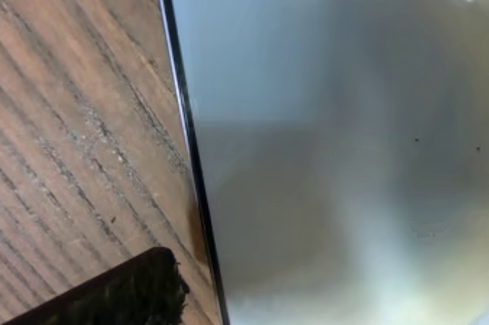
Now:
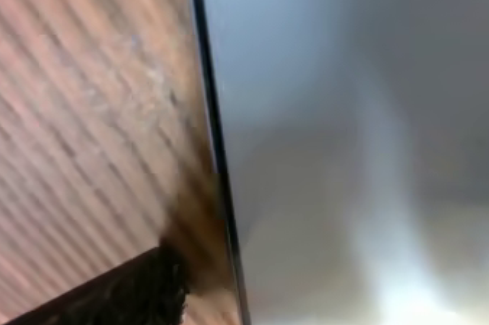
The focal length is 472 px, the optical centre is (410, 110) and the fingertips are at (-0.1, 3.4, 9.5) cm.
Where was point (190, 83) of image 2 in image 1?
[118, 113]
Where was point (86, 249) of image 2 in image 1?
[28, 276]
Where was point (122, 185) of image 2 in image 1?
[61, 212]
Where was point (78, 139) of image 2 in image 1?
[18, 172]
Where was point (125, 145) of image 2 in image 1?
[61, 174]
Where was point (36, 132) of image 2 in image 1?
out of view
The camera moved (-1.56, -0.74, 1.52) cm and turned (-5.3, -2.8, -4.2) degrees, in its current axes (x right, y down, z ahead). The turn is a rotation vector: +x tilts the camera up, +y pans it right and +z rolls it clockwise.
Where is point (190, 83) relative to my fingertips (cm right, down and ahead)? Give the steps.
In image 1: (118, 113)
Lens distortion: small
Without the rotation = (118, 113) rotated by (5.3, 2.8, 4.2) degrees = (150, 50)
Shift in x = 150 - 190 = -40 px
Pixels from centre = 150 - 410 = -260 px
Depth = (focal length * move right - pixels from centre * move ahead) / shift = (472 * (-1.56) - (-260) * 1.52) / (-40) = (-736.32 - (-395.2)) / (-40) = -341.12 / (-40) = 8.5 cm
Right of the camera = (x - centre x) * depth / focal length = (190 - 410) * 8.5 / 472 = -4.0 cm
Down from the camera = (y - centre y) * depth / focal length = (83 - 110) * 8.5 / 472 = -0.5 cm
Offset = (right, down, depth) - fingertips = (-4.0, -0.5, 8.5) - (-0.1, 3.4, 9.5) = (-3.9, -3.9, -1.0) cm
Between the fingers? no
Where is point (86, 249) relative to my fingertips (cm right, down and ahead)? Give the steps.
In image 1: (28, 276)
Lens distortion: small
Without the rotation = (28, 276) rotated by (5.3, 2.8, 4.2) degrees = (65, 198)
Shift in y = 198 - 249 = -51 px
Pixels from centre = 198 - 110 = 88 px
Depth = (focal length * move down - pixels from centre * move ahead) / shift = (472 * (-0.74) - 88 * 1.52) / (-51) = (-349.28 - 133.76) / (-51) = -483.04 / (-51) = 9.5 cm
Right of the camera = (x - centre x) * depth / focal length = (86 - 410) * 9.5 / 472 = -6.5 cm
Down from the camera = (y - centre y) * depth / focal length = (249 - 110) * 9.5 / 472 = 2.8 cm
Offset = (right, down, depth) - fingertips = (-6.5, 2.8, 9.5) - (-0.1, 3.4, 9.5) = (-6.4, -0.6, 0.0) cm
Between the fingers? no
